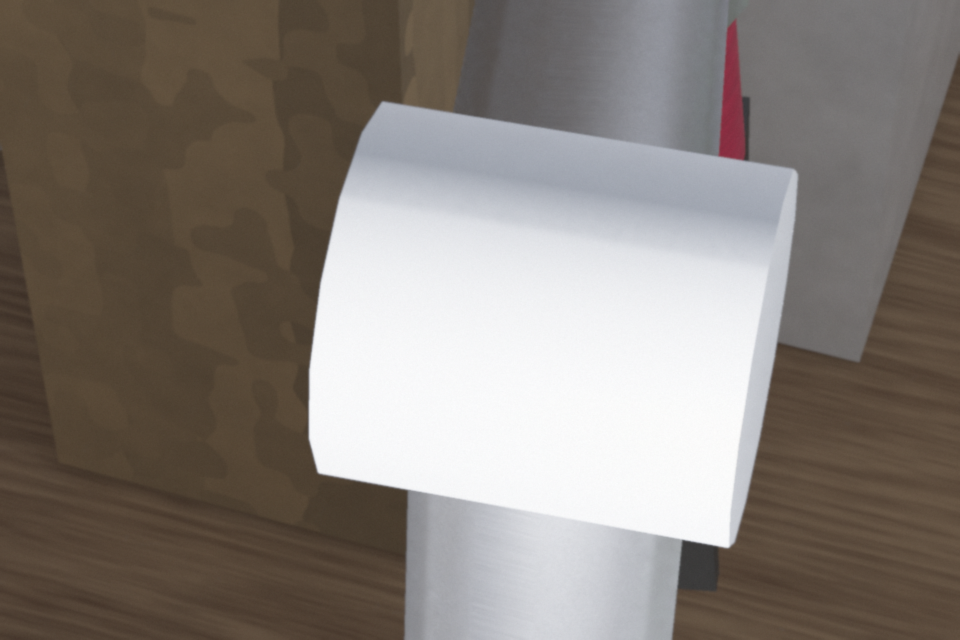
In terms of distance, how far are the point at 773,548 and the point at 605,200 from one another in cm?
161.5

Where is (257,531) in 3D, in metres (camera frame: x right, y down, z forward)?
(-0.150, 0.143, 2.138)

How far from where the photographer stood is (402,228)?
1.735ft

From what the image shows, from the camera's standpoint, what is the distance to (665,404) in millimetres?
522

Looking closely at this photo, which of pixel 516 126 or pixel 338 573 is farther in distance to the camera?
pixel 338 573

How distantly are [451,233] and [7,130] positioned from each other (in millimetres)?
1412

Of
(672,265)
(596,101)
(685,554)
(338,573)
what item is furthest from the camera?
(338,573)

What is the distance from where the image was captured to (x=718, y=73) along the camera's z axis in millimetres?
619

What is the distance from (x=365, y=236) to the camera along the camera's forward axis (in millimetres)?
529

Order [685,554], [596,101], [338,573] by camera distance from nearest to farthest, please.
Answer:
1. [596,101]
2. [685,554]
3. [338,573]

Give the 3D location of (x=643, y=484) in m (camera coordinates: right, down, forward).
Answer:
(0.027, 0.028, 0.531)

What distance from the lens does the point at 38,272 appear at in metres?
2.009

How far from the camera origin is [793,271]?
2.172 m

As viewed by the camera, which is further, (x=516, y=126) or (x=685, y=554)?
(x=685, y=554)

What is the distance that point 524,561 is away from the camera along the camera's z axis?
0.560 m

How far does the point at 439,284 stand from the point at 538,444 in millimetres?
32

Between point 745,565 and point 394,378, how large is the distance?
160.8 centimetres

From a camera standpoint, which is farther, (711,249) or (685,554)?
(685,554)

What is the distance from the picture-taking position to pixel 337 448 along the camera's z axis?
1.780ft

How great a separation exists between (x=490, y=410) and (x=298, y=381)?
1.485 meters

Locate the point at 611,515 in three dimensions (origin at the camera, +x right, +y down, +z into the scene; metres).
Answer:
(0.023, 0.034, 0.543)

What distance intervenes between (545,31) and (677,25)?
28 mm

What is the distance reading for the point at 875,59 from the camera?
1.994 meters
